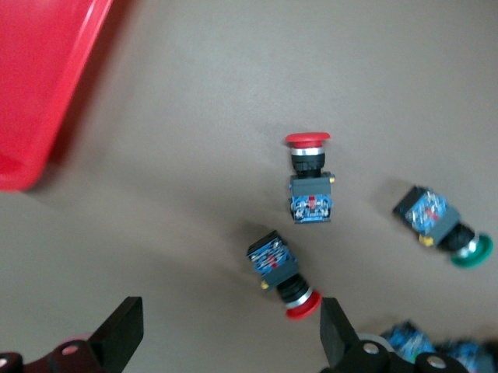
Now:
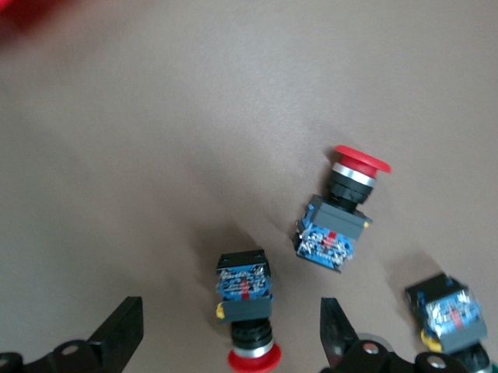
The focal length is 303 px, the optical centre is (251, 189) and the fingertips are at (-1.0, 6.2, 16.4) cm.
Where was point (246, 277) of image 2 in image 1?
[268, 252]
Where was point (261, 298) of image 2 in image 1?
[286, 262]
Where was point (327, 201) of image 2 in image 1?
[297, 177]
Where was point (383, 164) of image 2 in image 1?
[323, 134]
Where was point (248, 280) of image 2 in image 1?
[271, 254]
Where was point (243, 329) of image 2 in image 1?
[285, 288]
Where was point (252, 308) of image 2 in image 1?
[283, 271]
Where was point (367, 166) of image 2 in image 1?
[311, 142]
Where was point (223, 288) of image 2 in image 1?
[257, 267]
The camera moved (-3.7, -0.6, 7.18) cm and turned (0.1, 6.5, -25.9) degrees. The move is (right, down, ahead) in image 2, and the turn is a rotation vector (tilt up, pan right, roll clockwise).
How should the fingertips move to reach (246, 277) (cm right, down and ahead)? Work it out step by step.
Match in image 1: (268, 252)
Lens distortion: small
With the camera's turn undone = (268, 252) rotated by (-0.1, -6.5, 25.9) degrees = (205, 246)
Shift in x = 205 − 246 = -41 px
Pixels from centre = 205 − 251 = -46 px
Depth = (focal length × move right − pixels from centre × move ahead) ÷ shift = (303 × (-3.7) − (-46) × 7.18) ÷ (-41) = (-1121.1 − (-330.28)) ÷ (-41) = -790.82 ÷ (-41) = 19.3 cm
Right of the camera = (x − centre x) × depth ÷ focal length = (246 − 251) × 19.3 ÷ 303 = -0.3 cm
Down from the camera = (y − centre y) × depth ÷ focal length = (277 − 189) × 19.3 ÷ 303 = 5.6 cm
Offset = (right, down, depth) − fingertips = (-0.3, 5.6, 19.3) − (-1.0, 6.2, 16.4) = (0.7, -0.6, 2.9) cm
Would closing now pinch that exact spot? no
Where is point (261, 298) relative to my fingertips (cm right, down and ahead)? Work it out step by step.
Match in image 1: (286, 262)
Lens distortion: small
With the camera's turn undone = (286, 262) rotated by (-0.1, -6.5, 25.9) degrees = (217, 263)
Shift in x = 217 − 261 = -44 px
Pixels from centre = 217 − 251 = -34 px
Depth = (focal length × move right − pixels from centre × move ahead) ÷ shift = (303 × (-3.7) − (-34) × 7.18) ÷ (-44) = (-1121.1 − (-244.12)) ÷ (-44) = -876.98 ÷ (-44) = 19.9 cm
Right of the camera = (x − centre x) × depth ÷ focal length = (261 − 251) × 19.9 ÷ 303 = 0.7 cm
Down from the camera = (y − centre y) × depth ÷ focal length = (298 − 189) × 19.9 ÷ 303 = 7.2 cm
Offset = (right, down, depth) − fingertips = (0.7, 7.2, 19.9) − (-1.0, 6.2, 16.4) = (1.7, 1.0, 3.5) cm
Would closing now pinch that exact spot? no
